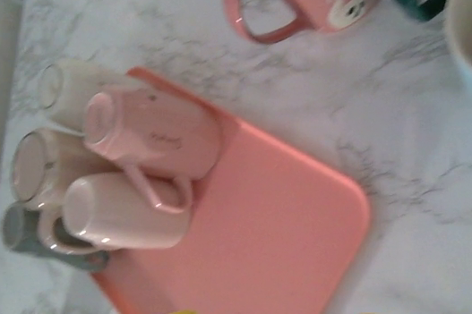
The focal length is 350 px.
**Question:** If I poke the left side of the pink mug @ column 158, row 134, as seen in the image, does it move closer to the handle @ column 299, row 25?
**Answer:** yes

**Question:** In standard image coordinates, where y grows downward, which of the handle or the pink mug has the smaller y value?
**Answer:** the handle

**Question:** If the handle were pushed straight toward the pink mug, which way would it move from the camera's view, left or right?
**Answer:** left

